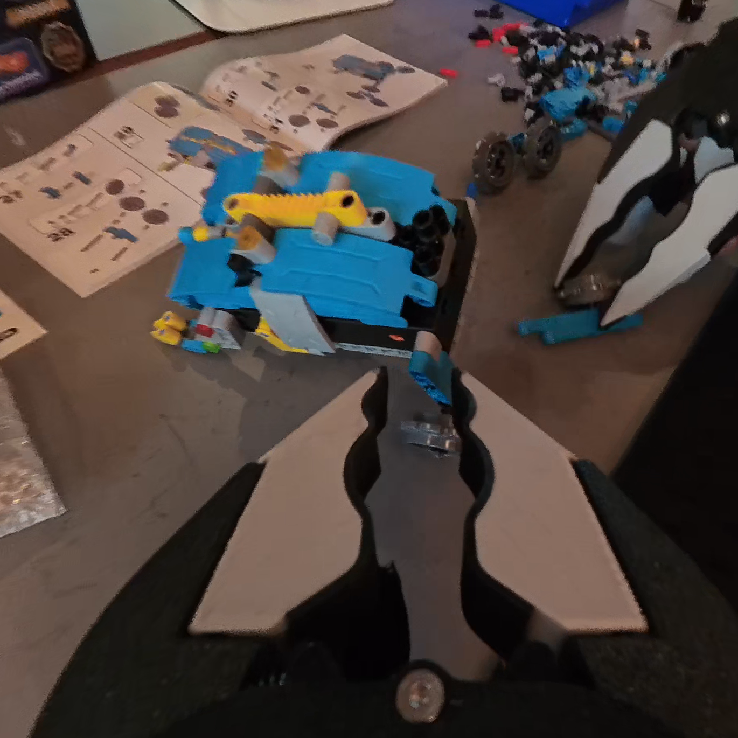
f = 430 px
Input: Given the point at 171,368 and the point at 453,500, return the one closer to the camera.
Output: Of the point at 453,500 and the point at 171,368, the one nearer the lens is the point at 453,500.
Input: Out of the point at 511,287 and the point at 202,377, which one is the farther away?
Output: Comparing the point at 511,287 with the point at 202,377, the object at greater depth is the point at 511,287.
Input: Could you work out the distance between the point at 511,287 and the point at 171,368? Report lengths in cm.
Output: The straight-line distance between the point at 511,287 and the point at 171,368 is 21.0 cm.
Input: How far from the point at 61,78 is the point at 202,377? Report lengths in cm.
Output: Measured point to point, the point at 202,377 and the point at 61,78 are 32.4 cm apart.
